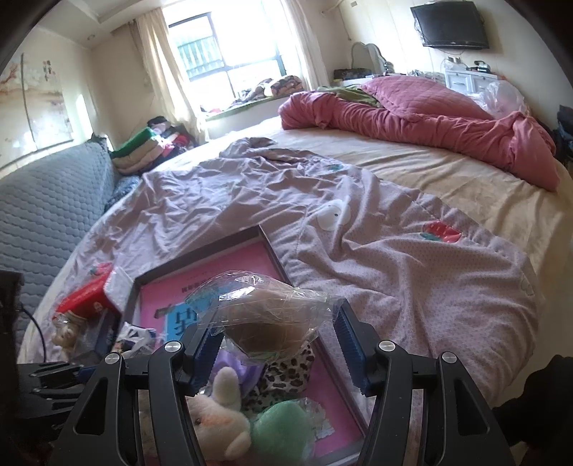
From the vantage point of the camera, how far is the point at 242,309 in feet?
0.33

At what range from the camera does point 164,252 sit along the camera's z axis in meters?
0.40

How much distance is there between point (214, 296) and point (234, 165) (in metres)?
0.65

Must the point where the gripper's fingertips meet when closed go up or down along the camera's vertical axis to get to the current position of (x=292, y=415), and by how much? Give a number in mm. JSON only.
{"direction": "down", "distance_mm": 63}

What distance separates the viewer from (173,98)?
190.9cm

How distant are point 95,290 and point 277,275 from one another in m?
0.26

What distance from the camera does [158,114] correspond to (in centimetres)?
203.4

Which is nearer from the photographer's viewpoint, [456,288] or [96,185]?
[456,288]

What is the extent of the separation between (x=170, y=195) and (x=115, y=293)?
1.582 feet

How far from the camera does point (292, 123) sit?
1001 mm

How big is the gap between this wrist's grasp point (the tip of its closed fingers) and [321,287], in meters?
0.10

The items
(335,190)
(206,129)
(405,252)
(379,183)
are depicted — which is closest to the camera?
(405,252)

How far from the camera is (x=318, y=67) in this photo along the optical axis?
222.3cm

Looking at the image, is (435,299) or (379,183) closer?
(435,299)

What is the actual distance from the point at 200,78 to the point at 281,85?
1.32 m

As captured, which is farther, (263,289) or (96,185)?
(96,185)

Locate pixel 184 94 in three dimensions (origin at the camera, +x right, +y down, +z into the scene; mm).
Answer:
(-1118, -1723, 1905)

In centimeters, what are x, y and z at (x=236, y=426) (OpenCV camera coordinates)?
(-2.6, 10.4, 9.4)

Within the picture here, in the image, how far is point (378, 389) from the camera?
61 millimetres

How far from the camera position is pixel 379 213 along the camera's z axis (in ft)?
0.97

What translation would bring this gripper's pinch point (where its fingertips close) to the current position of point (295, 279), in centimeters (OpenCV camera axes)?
(1.4, 0.2, 11.9)

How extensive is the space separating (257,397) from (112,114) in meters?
3.18

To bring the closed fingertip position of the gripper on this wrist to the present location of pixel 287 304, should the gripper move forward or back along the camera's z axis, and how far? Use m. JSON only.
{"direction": "back", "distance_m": 0.026}

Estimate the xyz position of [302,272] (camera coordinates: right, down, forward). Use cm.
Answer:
(2.3, 3.1, 25.5)

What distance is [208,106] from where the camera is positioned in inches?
109.56

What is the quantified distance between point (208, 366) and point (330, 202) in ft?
1.08

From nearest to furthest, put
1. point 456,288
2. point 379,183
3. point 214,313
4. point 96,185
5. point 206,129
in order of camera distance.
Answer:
point 214,313 → point 456,288 → point 379,183 → point 96,185 → point 206,129
